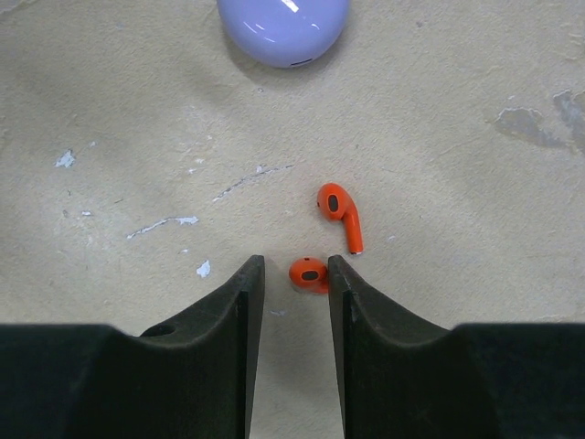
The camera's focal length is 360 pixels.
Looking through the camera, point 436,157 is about 15.5 cm away.
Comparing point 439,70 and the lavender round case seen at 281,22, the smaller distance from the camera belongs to the lavender round case seen at 281,22.
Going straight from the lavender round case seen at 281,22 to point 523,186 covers 12.4 cm.
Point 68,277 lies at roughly 14.9 cm from the camera.
